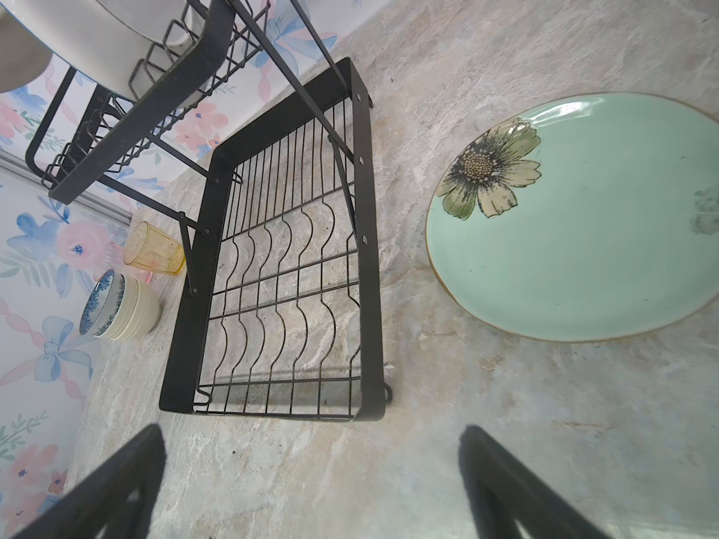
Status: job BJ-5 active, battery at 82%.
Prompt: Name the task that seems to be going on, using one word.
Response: Tidying

Prompt: Looking at this photo, what's the depth of the blue-patterned bowl at pixel column 102, row 301 (millimeters)? No need to be exact.
Response: The estimated depth of the blue-patterned bowl at pixel column 102, row 301 from the camera is 480 mm.

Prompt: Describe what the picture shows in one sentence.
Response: A black wire dish rack stands on a marbled surface beside a pale green oval plate with a flower design, with stacked bowls and a yellow glass near a floral-patterned wall.

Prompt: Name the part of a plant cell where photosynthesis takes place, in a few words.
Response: In the chloroplasts

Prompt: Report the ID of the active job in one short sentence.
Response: The active job is BJ-5.

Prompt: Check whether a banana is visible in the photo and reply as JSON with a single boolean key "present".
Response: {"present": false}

Prompt: Straight-line distance, the spot at pixel column 301, row 267 to the blue-patterned bowl at pixel column 102, row 301 (millimeters)? No need to be exact.
Response: Measured in 3D, the distance from the spot at pixel column 301, row 267 to the blue-patterned bowl at pixel column 102, row 301 is 400 mm.

